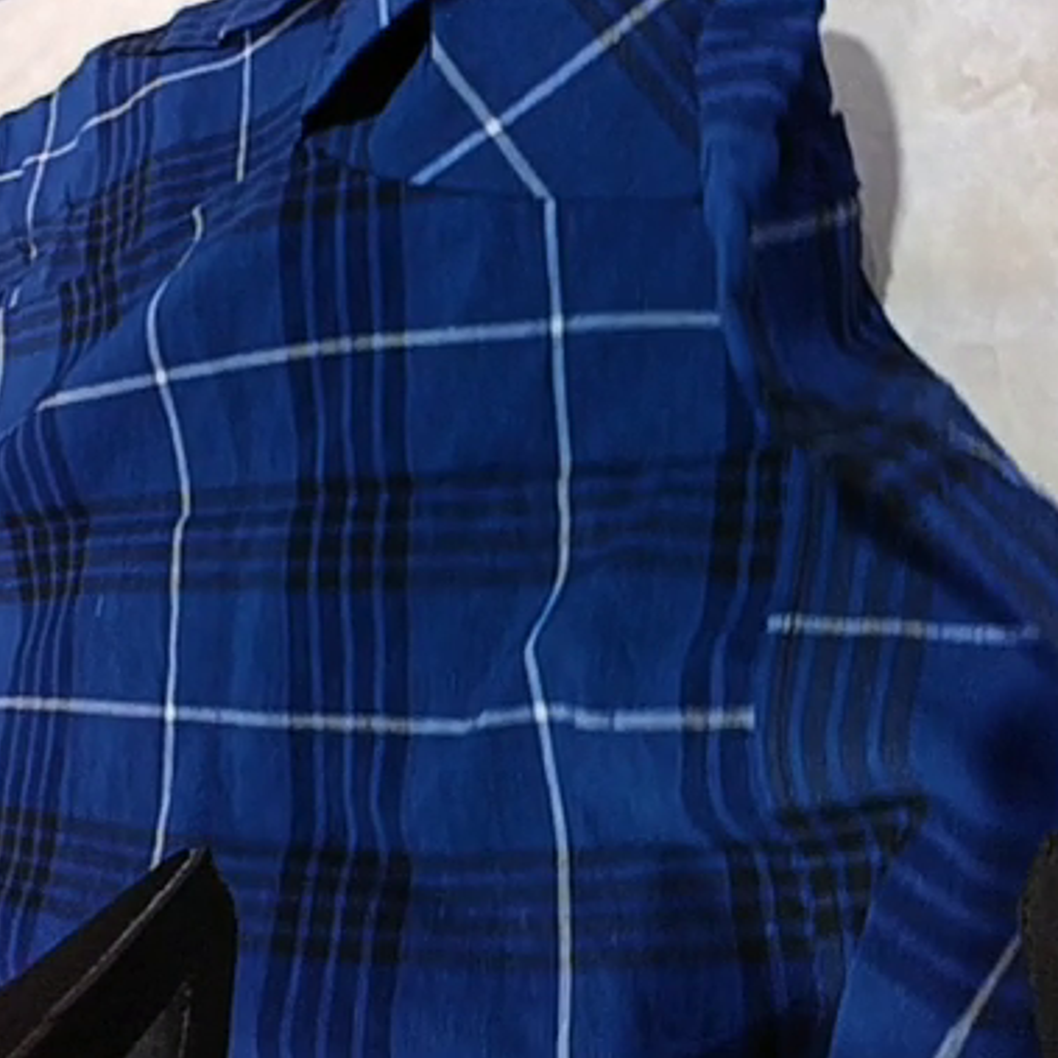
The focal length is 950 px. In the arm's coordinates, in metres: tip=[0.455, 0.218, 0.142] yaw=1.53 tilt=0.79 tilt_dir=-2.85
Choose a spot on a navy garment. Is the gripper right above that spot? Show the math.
Navy garment: at (406, 481)
Spot straight below the gripper: (784, 812)
Error right in the image ≈ -0.100 m
Error up in the image ≈ 0.085 m
Image right, in the arm's axes = (cos(yaw), sin(yaw)) = (cos(1.53), sin(1.53)) = (0.041, 0.999)
Image up, in the arm's axes = (-sin(yaw), cos(yaw)) = (-0.999, 0.041)
Move = error right × image right + error up × image up = -0.100 × (0.041, 0.999) + 0.085 × (-0.999, 0.041) = (-0.089, -0.096) m
Goal = tip + move = (0.455, 0.218) + (-0.089, -0.096) = (0.366, 0.122) m
Distance to move = √((-0.089)² + (-0.096)²) = 0.131 m
Lined up (within 0.02 m)? 0.131 ≥ 0.02, so no
